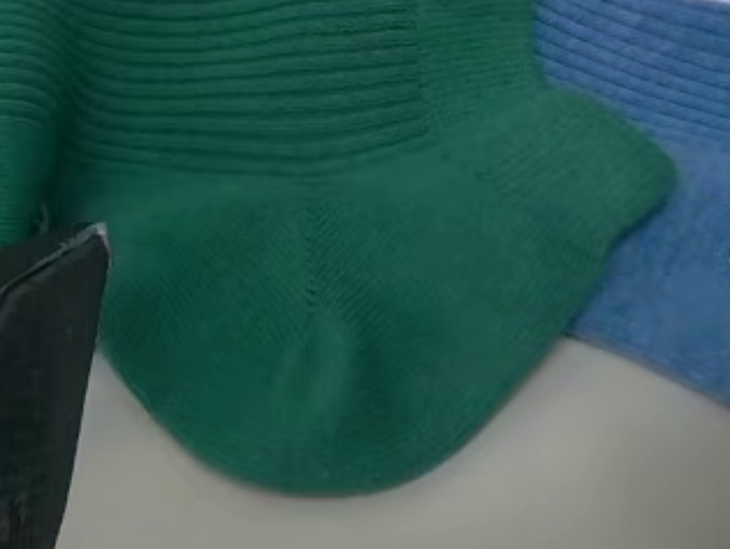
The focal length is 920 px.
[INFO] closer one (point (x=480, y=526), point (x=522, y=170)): Point (x=480, y=526)
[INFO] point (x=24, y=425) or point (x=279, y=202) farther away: Point (x=279, y=202)
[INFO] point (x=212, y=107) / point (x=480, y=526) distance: 0.080 m
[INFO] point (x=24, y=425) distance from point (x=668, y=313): 0.092 m
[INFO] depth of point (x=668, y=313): 0.134 m
